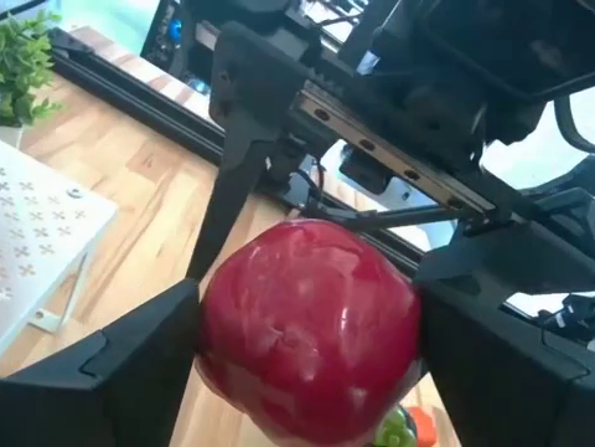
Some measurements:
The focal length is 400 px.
Question: Does the point at (x=161, y=344) lie farther from the camera than the point at (x=243, y=234)?
Answer: no

Question: Which sits further from the lens, the point at (x=470, y=323) or the point at (x=471, y=247)?
Answer: point at (x=471, y=247)

